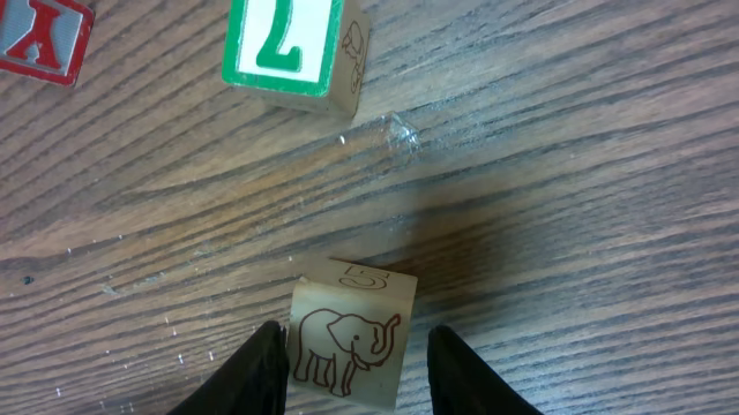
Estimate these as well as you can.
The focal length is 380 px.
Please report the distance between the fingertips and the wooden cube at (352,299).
About 15mm.
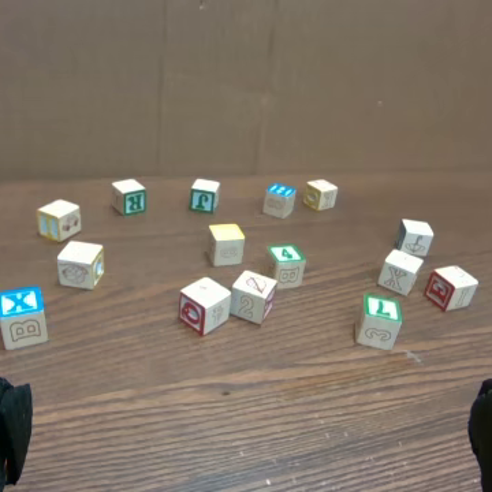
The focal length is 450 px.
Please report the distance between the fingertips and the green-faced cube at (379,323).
About 286mm.
